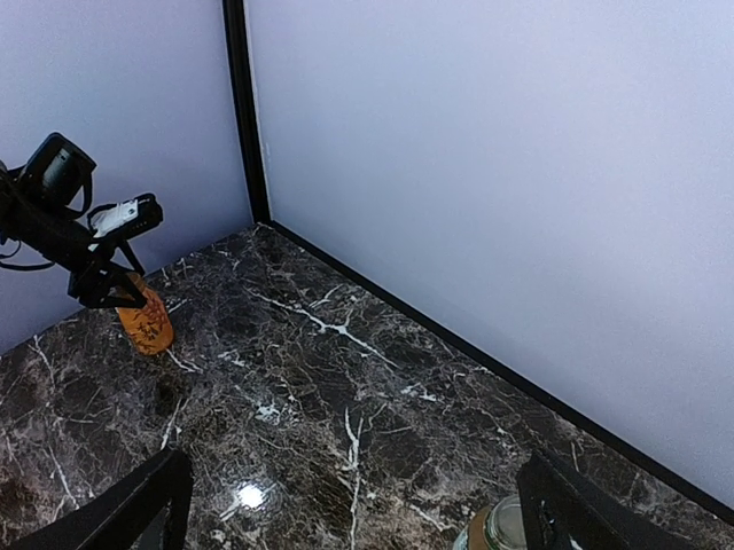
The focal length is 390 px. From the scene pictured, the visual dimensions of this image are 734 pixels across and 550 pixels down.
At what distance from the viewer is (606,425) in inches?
15.73

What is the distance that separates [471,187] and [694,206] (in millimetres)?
244

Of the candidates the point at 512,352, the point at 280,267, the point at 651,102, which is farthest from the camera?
the point at 280,267

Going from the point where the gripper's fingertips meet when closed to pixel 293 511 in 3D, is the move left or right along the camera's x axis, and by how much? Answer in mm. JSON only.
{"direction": "left", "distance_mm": 64}

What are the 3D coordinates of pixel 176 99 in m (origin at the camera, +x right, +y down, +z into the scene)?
(-0.324, -0.318, 0.607)

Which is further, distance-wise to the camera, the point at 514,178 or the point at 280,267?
the point at 280,267

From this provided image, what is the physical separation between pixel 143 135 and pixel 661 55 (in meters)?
0.733

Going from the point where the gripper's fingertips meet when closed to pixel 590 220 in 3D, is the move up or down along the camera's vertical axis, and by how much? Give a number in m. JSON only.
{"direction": "up", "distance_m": 0.106}

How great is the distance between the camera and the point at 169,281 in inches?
25.47

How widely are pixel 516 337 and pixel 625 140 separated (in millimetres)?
276

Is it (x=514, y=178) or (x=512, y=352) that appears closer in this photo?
(x=514, y=178)

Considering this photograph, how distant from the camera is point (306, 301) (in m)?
0.597

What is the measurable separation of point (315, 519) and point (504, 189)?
39.2cm

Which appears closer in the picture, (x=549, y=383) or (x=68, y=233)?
(x=68, y=233)

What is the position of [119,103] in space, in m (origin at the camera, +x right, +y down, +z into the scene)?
(-0.400, -0.292, 0.539)

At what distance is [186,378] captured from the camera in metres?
0.477

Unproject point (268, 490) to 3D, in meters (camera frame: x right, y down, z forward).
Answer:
(-0.091, 0.223, 0.360)

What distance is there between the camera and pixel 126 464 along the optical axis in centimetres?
36.9

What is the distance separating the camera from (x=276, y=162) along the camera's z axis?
72.5cm

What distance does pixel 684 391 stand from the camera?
304 mm

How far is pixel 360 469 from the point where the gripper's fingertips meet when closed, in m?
0.325

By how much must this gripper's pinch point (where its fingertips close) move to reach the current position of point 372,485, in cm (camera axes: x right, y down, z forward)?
(1.6, 16.3, 27.1)

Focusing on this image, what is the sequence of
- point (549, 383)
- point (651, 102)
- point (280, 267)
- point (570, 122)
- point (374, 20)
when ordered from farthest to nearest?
point (280, 267) > point (549, 383) > point (374, 20) > point (570, 122) > point (651, 102)

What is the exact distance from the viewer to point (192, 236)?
2.480 ft

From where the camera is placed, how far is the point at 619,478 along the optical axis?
33.5 centimetres

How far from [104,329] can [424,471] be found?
52.6 centimetres

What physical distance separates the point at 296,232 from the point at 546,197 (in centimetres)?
52.9
